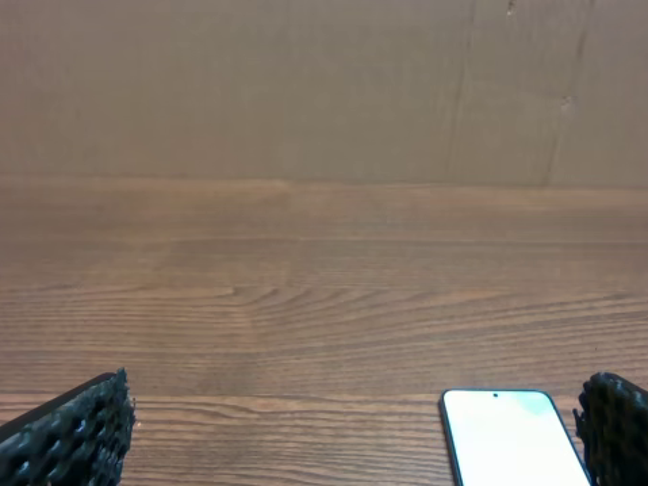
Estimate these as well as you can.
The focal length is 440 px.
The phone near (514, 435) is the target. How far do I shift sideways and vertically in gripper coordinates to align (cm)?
The gripper should go 10.7 cm to the right and 15.6 cm down.
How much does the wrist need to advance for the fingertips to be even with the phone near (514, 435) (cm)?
Approx. 12.2 cm.
